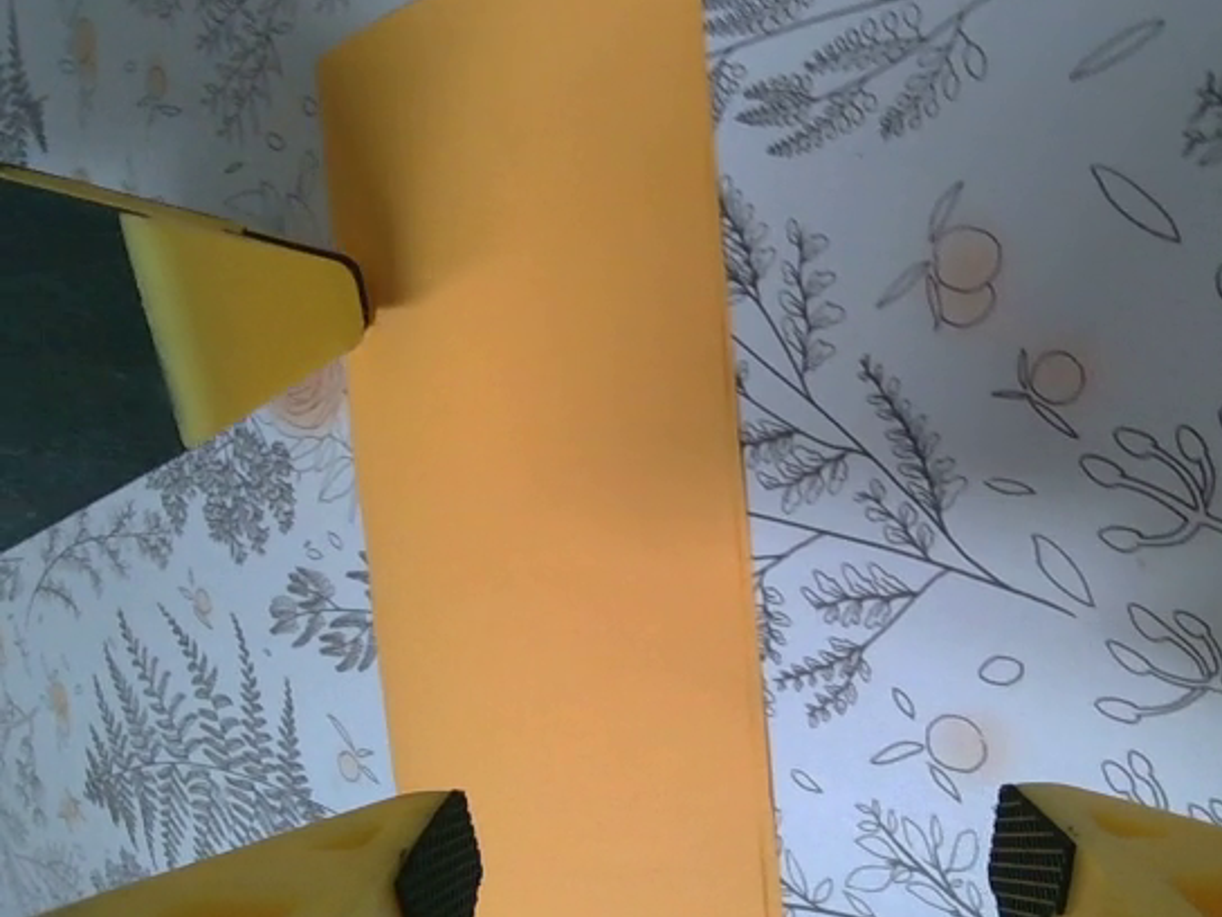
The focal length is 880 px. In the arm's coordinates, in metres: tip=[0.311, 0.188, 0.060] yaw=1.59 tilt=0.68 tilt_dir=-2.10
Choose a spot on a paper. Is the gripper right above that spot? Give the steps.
Paper: at (551, 518)
Spot straight below the gripper: (911, 699)
Error right in the image ≈ -0.071 m
Error up in the image ≈ 0.024 m
Image right, in the arm's axes = (cos(yaw), sin(yaw)) = (cos(1.59), sin(1.59)) = (-0.019, 1.000)
Image up, in the arm's axes = (-sin(yaw), cos(yaw)) = (-1.000, -0.019)
Move = error right × image right + error up × image up = -0.071 × (-0.019, 1.000) + 0.024 × (-1.000, -0.019) = (-0.023, -0.071) m
Target = tip + move = (0.311, 0.188) + (-0.023, -0.071) = (0.288, 0.117) m
Length of the move = √((-0.023)² + (-0.071)²) = 0.075 m
Lined up (within 0.02 m)? 0.075 ≥ 0.02, so no
